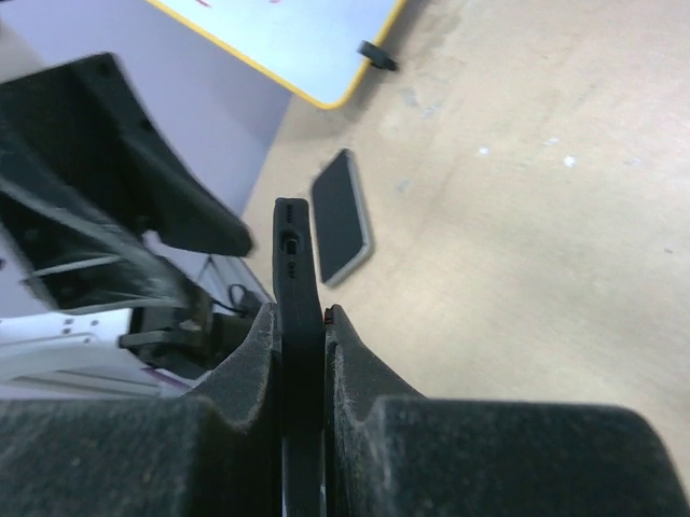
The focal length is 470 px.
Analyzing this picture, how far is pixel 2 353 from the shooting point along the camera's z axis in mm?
430

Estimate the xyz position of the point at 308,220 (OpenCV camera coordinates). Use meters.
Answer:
(-0.012, -0.012, 0.147)

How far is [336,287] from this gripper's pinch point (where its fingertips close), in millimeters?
307

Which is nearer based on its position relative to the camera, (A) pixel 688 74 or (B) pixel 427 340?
(A) pixel 688 74

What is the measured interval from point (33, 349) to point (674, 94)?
1.746ft

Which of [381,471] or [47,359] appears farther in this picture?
[47,359]

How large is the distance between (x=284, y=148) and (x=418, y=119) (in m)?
0.274

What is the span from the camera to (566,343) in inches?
10.39

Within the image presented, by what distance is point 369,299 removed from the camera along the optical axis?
1.350 ft

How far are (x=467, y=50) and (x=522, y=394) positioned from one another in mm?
282

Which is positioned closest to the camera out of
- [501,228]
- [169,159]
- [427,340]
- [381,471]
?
[381,471]

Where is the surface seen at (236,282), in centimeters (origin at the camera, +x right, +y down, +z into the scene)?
(-15.2, 3.4, 64.2)

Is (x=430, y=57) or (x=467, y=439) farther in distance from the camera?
(x=430, y=57)

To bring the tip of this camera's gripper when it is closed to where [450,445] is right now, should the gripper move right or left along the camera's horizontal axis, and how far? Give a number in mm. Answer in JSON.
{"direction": "right", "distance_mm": 20}

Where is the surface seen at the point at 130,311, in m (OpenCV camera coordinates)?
(-0.204, 0.051, 0.429)

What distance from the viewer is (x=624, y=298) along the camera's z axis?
247mm

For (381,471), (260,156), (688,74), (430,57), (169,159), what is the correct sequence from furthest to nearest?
(260,156) > (430,57) > (688,74) > (169,159) > (381,471)

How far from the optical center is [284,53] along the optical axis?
0.491 m

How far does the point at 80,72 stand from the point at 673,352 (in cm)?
30.2

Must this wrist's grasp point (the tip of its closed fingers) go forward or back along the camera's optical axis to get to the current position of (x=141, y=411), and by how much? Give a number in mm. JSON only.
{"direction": "back", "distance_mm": 116}

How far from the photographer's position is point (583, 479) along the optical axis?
1.26 inches

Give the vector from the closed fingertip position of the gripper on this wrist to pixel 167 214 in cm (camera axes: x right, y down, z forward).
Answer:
(-7.6, -3.9, 7.8)

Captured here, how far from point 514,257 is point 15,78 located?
286mm

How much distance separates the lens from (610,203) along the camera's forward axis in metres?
0.267

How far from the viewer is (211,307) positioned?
47.6 cm

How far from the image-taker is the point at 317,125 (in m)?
0.586

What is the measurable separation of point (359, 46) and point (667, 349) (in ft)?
1.253
